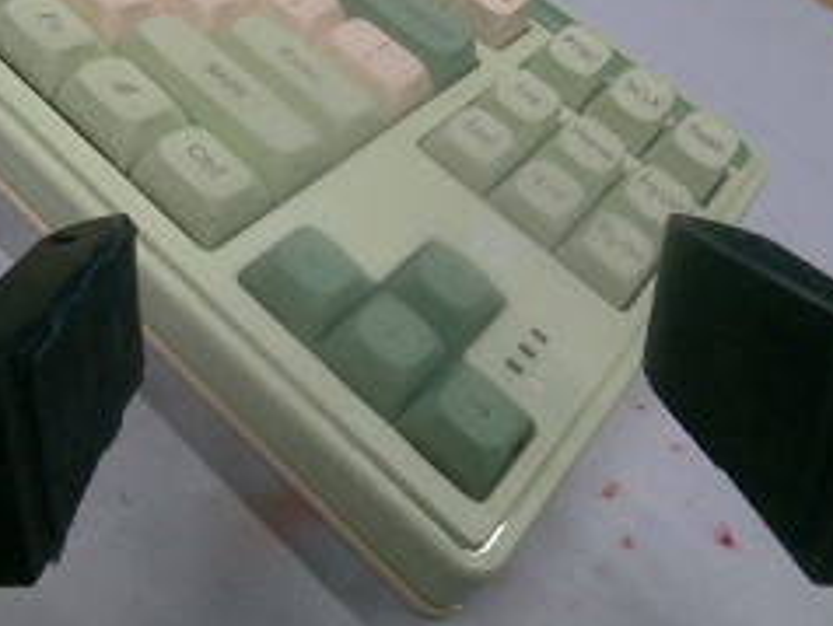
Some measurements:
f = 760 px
Q: Which is further off, the Ctrl key at x=190, y=173 or the keyboard?
A: The keyboard.
